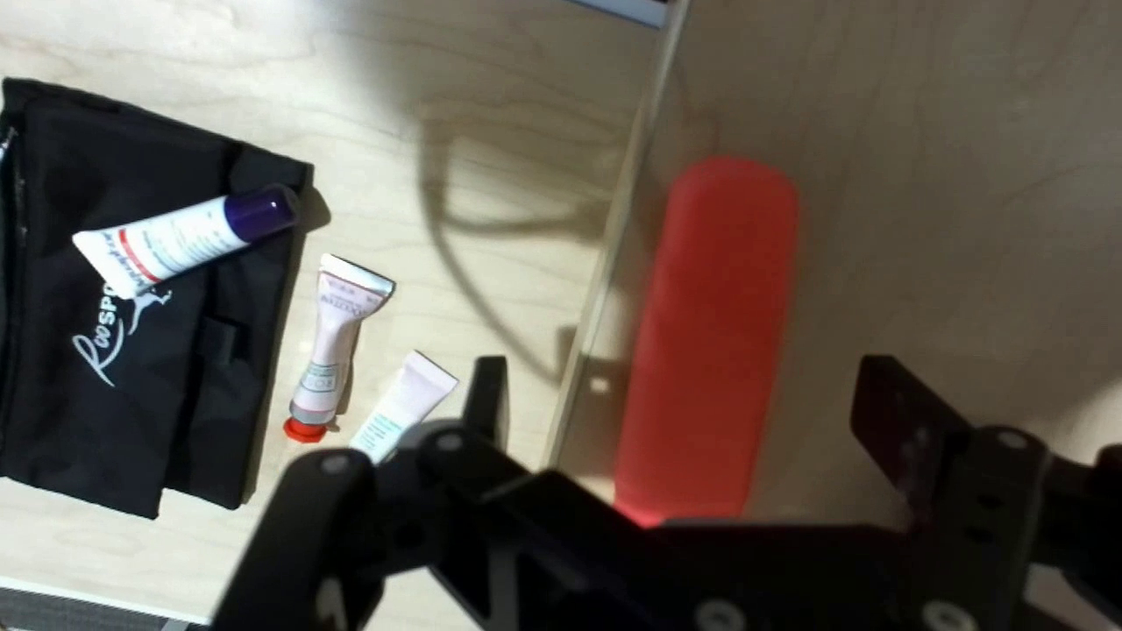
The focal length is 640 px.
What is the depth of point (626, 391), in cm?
20.1
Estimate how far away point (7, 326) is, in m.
0.245
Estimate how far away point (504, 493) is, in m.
0.093
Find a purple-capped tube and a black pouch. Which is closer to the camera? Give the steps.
Purple-capped tube: at (180, 239), depth ~ 23.3 cm
Black pouch: at (166, 378), depth ~ 26.7 cm
Comparison: 23.3 < 26.7
Answer: purple-capped tube
